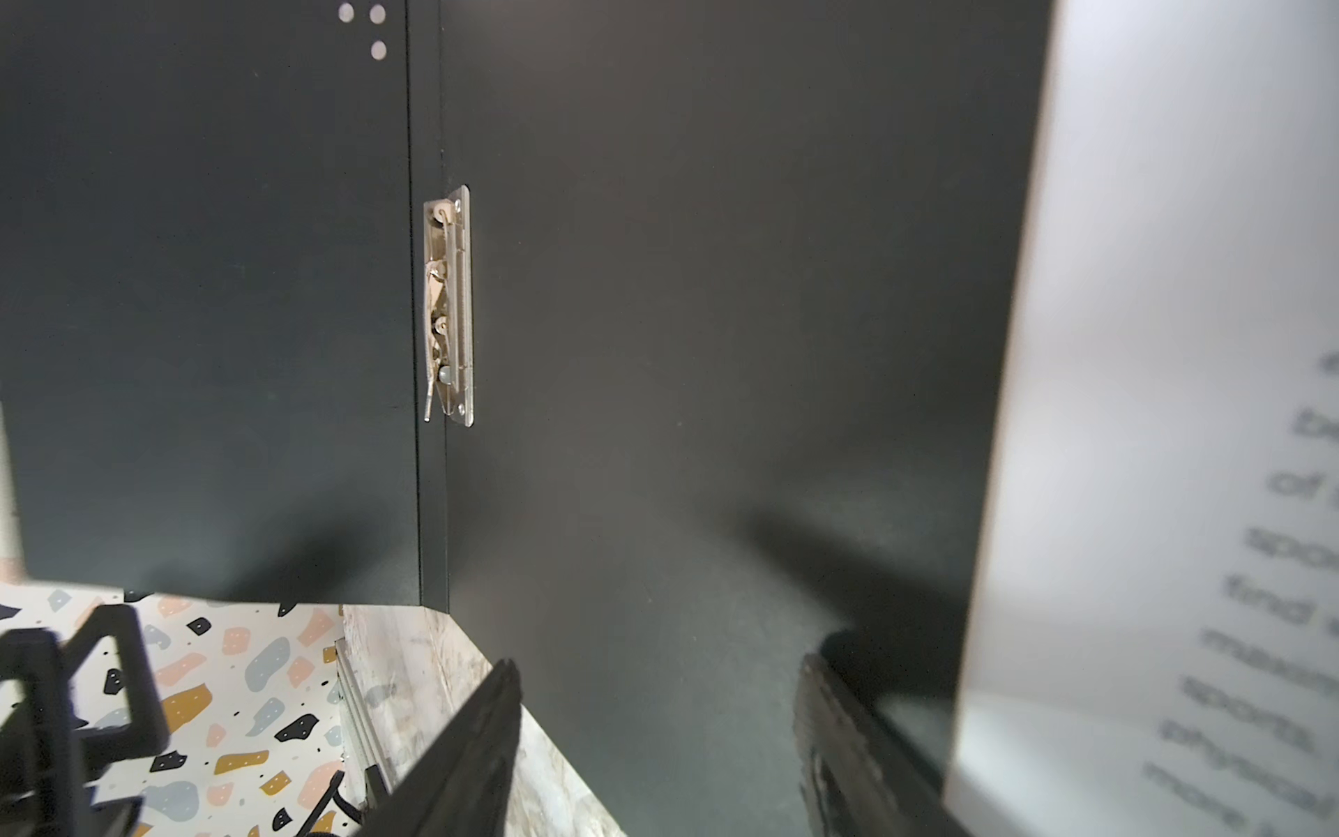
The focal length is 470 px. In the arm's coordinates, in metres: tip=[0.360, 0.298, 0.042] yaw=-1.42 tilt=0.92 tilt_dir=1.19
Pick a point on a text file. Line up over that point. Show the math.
Text file: at (1160, 434)
Spot straight below the gripper: (726, 642)
Offset right in the picture ~ 0.067 m
Offset up in the picture ~ 0.050 m
Picture right, in the arm's axes = (cos(yaw), sin(yaw)) = (cos(-1.42), sin(-1.42)) = (0.150, -0.989)
Picture up, in the arm's axes = (-sin(yaw), cos(yaw)) = (0.989, 0.150)
Move = offset right * picture right + offset up * picture up = 0.067 * (0.150, -0.989) + 0.050 * (0.989, 0.150) = (0.059, -0.059) m
Goal = tip + move = (0.360, 0.298) + (0.059, -0.059) = (0.419, 0.239) m
Length of the move = sqrt(0.059**2 + (-0.059)**2) = 0.083 m
Lined up already (within 0.02 m)? 0.083 >= 0.02, so no
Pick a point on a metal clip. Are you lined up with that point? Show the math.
Metal clip: at (448, 304)
Spot straight below the gripper: (726, 642)
Offset right in the picture ~ -0.155 m
Offset up in the picture ~ 0.092 m
Picture right, in the arm's axes = (cos(yaw), sin(yaw)) = (cos(-1.42), sin(-1.42)) = (0.150, -0.989)
Picture up, in the arm's axes = (-sin(yaw), cos(yaw)) = (0.989, 0.150)
Move = offset right * picture right + offset up * picture up = -0.155 * (0.150, -0.989) + 0.092 * (0.989, 0.150) = (0.068, 0.167) m
Goal = tip + move = (0.360, 0.298) + (0.068, 0.167) = (0.428, 0.465) m
Length of the move = sqrt(0.068**2 + 0.167**2) = 0.180 m
Lined up (within 0.02 m)? 0.180 >= 0.02, so no
